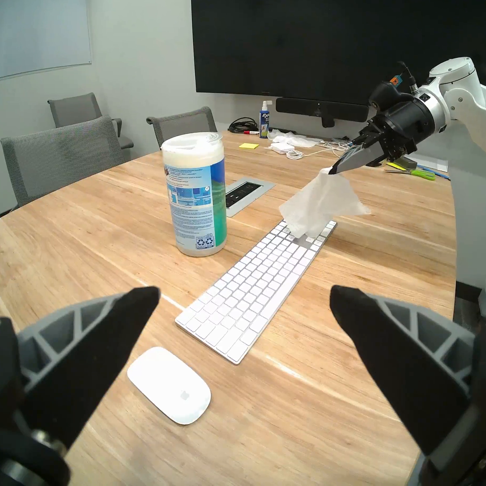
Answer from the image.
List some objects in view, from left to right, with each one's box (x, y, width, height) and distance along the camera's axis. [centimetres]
gray mesh chair: [1, 116, 124, 90]; 88.5 cm
gray mesh chair: [47, 93, 87, 56]; 205.4 cm
white computer mouse: [127, 347, 84, 78]; 27.3 cm
gray mesh chair: [146, 107, 71, 41]; 141.5 cm
wipes canister: [162, 132, 65, 124]; 40.3 cm
white keyboard: [175, 221, 162, 143]; 37.7 cm
blue spray bottle: [260, 100, 12, 38]; 129.4 cm
black soundbar: [275, 97, 94, 30]; 117.9 cm

